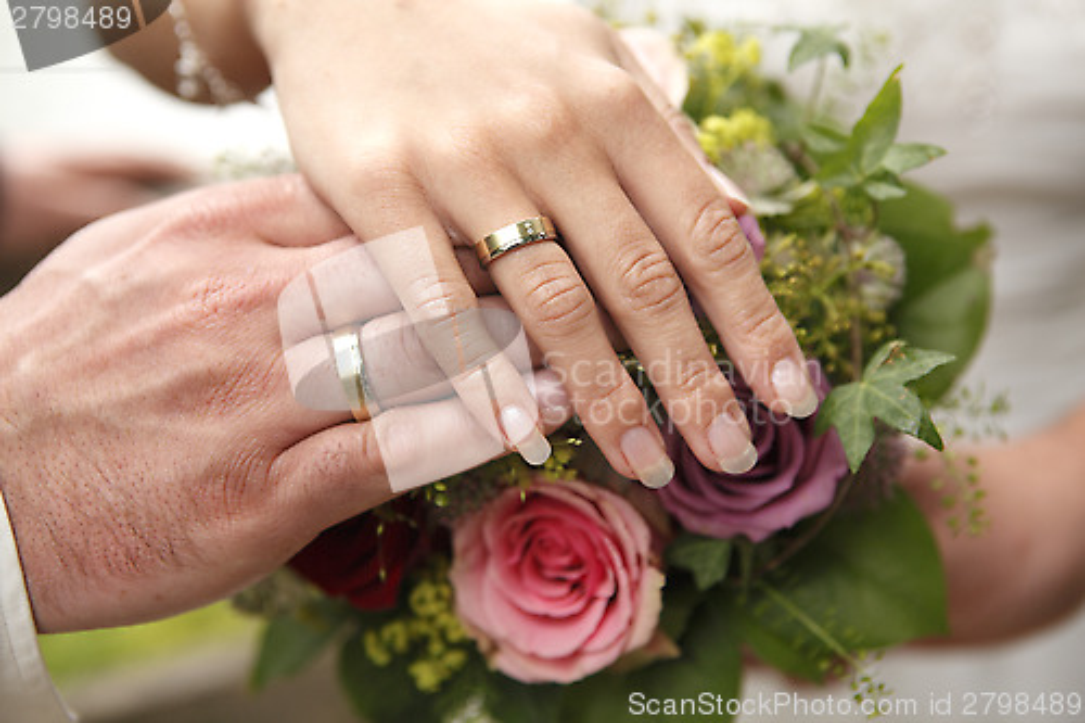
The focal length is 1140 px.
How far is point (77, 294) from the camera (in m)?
0.272
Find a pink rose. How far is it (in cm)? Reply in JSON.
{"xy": [556, 580], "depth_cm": 27.2}
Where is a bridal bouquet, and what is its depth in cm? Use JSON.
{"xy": [699, 539], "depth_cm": 27.0}
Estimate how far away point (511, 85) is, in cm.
26.0
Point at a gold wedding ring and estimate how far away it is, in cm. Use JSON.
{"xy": [354, 372], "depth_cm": 25.1}
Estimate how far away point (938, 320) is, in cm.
29.8
